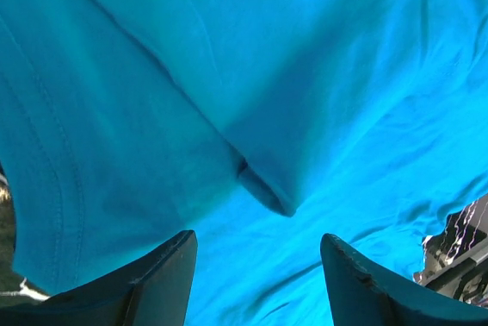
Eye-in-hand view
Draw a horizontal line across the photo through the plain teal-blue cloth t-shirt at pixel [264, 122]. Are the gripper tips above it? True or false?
False.

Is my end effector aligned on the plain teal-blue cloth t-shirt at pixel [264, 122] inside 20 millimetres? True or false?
false

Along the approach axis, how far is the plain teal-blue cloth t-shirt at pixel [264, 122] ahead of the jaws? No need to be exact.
Still 4 centimetres.

